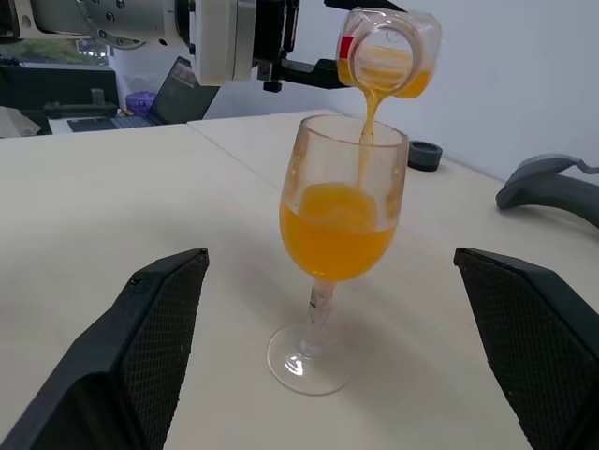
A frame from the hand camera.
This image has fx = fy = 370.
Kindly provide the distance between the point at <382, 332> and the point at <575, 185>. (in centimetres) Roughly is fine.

38 centimetres or so.

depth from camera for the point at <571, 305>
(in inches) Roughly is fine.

Roughly 3 inches from the viewpoint.

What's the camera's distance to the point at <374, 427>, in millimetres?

The depth is 235 millimetres.

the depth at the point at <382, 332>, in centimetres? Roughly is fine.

It's roughly 30 centimetres from the lens.

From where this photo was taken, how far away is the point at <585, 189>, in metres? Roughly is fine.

Depth: 0.48 metres.

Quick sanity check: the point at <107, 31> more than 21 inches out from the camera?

no

